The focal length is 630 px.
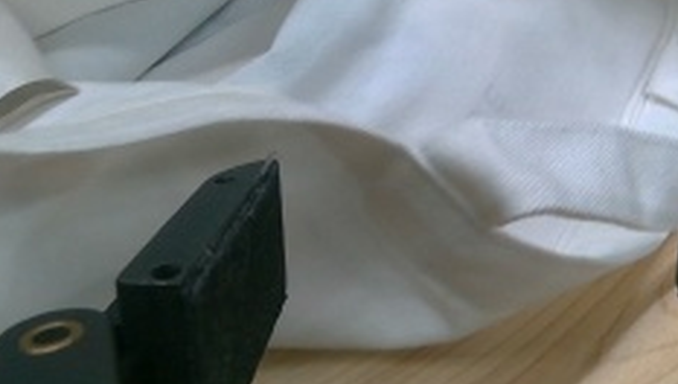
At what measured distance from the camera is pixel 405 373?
173 mm

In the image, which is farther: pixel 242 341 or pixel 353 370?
pixel 353 370

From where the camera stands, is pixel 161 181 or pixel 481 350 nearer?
pixel 161 181

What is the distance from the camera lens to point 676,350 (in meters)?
0.171

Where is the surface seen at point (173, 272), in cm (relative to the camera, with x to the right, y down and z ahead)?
(-1.8, 0.9, 7.4)

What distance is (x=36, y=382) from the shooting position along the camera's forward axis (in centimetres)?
6.3

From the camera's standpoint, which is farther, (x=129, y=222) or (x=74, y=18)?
(x=74, y=18)

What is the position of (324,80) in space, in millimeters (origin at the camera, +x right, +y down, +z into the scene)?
(-4, -32, 180)

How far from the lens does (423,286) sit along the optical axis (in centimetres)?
16.5

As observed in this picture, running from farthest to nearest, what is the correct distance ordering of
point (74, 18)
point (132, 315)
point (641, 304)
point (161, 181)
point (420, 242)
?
point (74, 18) → point (641, 304) → point (420, 242) → point (161, 181) → point (132, 315)

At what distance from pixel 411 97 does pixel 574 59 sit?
0.072 meters

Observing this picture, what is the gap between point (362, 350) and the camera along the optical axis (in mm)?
177

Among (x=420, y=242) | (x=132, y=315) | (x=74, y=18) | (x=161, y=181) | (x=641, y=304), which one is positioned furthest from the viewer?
(x=74, y=18)

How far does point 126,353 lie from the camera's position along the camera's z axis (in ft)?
0.236

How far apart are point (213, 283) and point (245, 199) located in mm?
17

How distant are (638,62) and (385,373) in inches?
6.06

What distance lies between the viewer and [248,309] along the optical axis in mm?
87

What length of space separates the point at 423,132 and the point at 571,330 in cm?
7.2

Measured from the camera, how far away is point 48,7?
0.256 meters

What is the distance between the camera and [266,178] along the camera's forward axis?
9.6cm

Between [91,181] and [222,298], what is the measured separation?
0.216ft

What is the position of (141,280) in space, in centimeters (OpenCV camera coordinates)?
(-2.1, 0.9, 7.1)
